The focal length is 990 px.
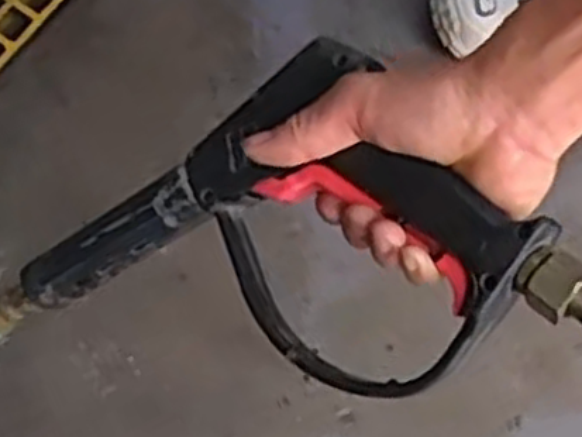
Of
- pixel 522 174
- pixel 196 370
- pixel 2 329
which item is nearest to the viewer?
pixel 522 174

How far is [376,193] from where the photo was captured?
47.5cm

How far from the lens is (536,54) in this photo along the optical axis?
16.97 inches

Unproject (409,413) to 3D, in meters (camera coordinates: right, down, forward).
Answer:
(0.103, 0.169, 0.855)

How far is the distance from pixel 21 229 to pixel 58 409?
18.5 centimetres

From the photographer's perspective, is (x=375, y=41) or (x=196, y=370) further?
(x=375, y=41)

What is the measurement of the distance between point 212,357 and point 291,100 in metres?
0.39

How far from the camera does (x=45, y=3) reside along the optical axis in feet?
3.20

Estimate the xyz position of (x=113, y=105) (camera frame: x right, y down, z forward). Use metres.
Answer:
(-0.167, -0.107, 0.933)

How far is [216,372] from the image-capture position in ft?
2.78

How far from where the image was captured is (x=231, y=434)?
2.776 feet

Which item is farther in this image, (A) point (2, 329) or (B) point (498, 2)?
(B) point (498, 2)

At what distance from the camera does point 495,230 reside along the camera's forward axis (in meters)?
0.44

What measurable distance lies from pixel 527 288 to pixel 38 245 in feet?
1.94

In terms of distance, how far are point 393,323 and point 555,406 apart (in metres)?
0.16

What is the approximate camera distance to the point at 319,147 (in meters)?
0.48

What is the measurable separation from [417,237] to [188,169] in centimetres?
13.8

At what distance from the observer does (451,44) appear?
3.016ft

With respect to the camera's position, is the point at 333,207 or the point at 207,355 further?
the point at 207,355

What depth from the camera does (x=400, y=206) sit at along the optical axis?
0.47m

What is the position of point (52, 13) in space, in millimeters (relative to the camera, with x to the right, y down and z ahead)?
(-232, -200, 968)

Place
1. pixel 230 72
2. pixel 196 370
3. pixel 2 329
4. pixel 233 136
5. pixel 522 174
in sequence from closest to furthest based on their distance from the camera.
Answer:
pixel 522 174 → pixel 233 136 → pixel 2 329 → pixel 196 370 → pixel 230 72

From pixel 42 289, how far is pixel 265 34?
17.93 inches
